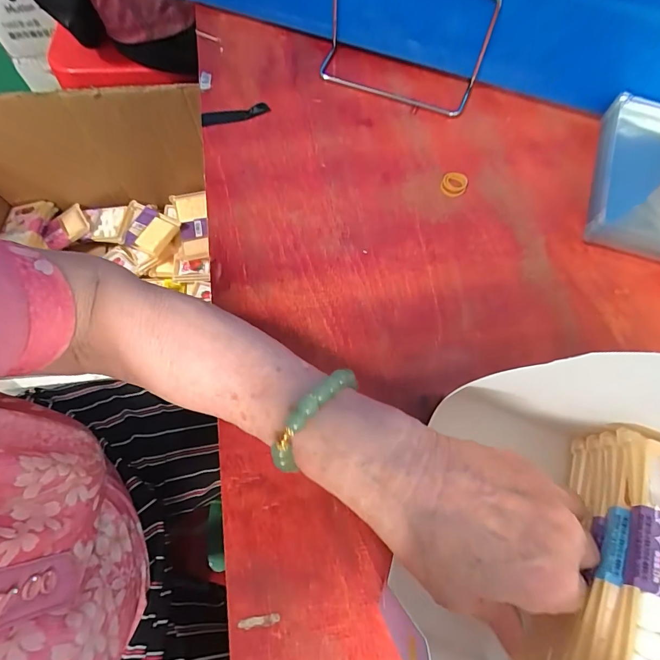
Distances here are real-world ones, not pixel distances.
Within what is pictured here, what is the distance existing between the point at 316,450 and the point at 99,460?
21.1cm

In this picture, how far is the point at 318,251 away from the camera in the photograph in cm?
32.4

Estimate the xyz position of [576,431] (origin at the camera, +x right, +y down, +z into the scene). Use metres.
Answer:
(0.158, 0.066, 0.240)

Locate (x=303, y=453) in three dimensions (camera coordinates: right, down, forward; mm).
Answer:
(-12, 59, 180)

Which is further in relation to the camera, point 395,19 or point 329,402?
point 395,19

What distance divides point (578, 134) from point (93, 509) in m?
0.530

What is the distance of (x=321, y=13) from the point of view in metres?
0.394

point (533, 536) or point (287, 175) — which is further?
point (287, 175)

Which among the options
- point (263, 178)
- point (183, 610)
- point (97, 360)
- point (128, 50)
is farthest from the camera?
point (128, 50)

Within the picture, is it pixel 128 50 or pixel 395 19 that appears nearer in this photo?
pixel 395 19

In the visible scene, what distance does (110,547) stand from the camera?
0.304m

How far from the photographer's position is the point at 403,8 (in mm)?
385

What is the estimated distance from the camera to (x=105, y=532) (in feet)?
1.006

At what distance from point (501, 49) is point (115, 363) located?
42.5 cm

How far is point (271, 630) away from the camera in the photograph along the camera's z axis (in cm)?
22.0

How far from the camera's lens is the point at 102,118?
23.76 inches

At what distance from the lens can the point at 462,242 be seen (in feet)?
1.089

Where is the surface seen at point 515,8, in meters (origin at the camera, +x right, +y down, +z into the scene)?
(0.159, -0.273, 0.342)

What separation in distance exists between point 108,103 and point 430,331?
1.939ft

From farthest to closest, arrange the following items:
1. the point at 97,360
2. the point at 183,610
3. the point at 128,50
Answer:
the point at 128,50
the point at 183,610
the point at 97,360

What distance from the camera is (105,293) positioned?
21.8 cm

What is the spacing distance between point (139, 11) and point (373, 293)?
655 mm

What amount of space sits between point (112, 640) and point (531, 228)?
447 millimetres
